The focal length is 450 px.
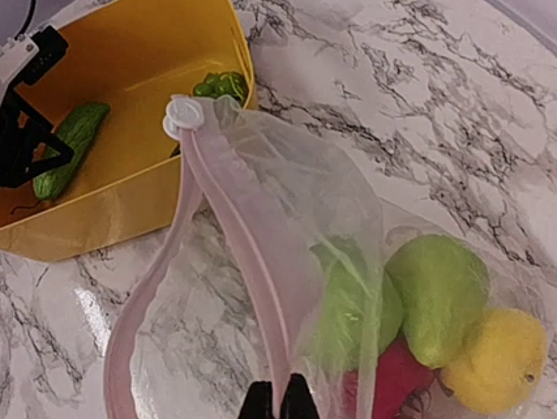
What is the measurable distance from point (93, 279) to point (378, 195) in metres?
0.28

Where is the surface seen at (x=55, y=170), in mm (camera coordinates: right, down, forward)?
(-231, -38, 427)

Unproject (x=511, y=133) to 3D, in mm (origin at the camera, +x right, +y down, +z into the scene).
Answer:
(221, -67, 381)

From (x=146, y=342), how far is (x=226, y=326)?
7.5 cm

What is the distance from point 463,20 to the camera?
1.448 ft

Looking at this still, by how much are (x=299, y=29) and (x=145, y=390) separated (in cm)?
40.6

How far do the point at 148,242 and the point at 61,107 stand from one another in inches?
8.13

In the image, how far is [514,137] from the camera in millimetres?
379

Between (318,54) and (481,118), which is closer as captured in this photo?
(481,118)

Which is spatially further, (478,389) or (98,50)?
(98,50)

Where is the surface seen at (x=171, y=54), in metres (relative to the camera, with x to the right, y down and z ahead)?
(-0.117, -0.169, 0.464)

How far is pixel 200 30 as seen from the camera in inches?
17.40

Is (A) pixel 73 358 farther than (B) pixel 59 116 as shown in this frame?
No

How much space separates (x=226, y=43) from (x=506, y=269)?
1.158 feet

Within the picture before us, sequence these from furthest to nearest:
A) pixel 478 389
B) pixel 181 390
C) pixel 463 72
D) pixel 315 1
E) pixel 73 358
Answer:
pixel 315 1, pixel 463 72, pixel 73 358, pixel 181 390, pixel 478 389

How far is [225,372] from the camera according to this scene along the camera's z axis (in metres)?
0.36

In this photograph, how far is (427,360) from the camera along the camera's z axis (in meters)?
0.25

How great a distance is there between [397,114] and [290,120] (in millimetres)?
105

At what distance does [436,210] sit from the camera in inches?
14.63

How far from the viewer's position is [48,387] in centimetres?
37.7

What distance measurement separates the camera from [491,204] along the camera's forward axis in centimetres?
36.3

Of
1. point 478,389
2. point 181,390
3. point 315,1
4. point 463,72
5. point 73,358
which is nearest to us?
point 478,389

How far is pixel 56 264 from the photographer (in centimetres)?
42.7
